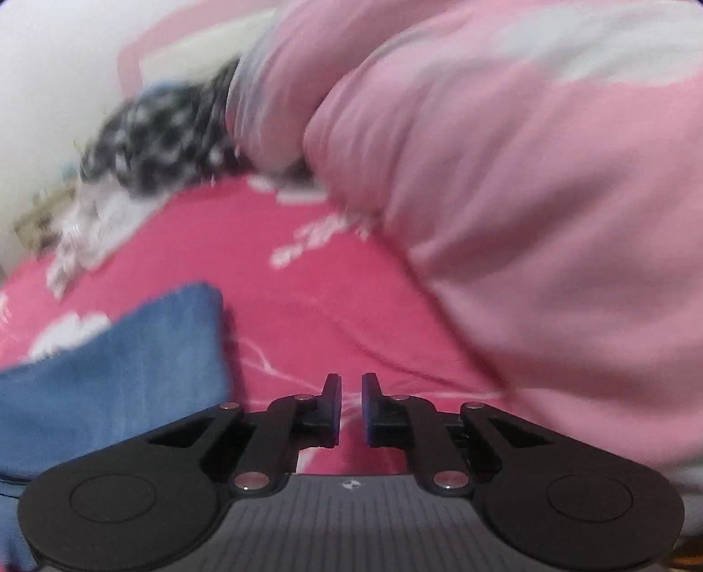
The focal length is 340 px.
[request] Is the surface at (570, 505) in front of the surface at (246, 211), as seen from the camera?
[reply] Yep.
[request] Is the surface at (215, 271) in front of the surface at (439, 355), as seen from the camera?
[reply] Nope.
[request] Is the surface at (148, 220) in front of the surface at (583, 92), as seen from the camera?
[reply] Nope.
